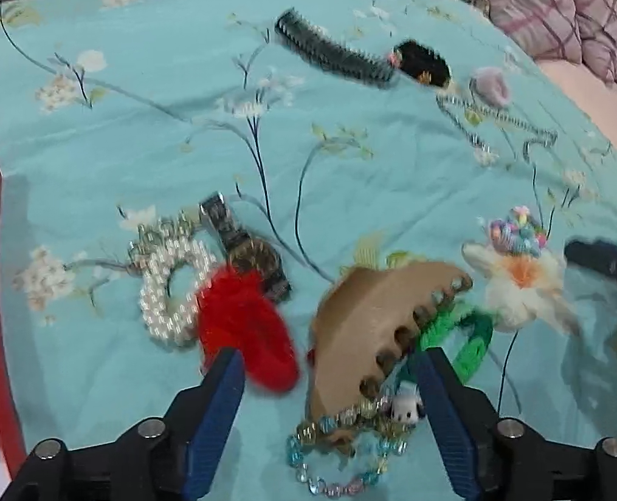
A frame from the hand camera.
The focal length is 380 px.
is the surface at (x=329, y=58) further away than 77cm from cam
Nope
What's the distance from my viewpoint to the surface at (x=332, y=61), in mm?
325mm
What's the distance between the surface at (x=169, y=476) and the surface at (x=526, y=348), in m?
0.212m
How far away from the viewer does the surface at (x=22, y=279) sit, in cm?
18.3cm
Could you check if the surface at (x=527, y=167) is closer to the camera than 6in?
Nope
